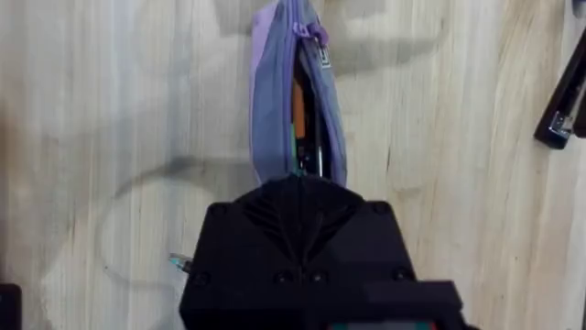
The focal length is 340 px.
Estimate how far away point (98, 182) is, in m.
0.336
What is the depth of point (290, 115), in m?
0.280
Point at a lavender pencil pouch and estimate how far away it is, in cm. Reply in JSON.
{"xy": [298, 145], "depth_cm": 28.8}
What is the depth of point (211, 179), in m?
0.358
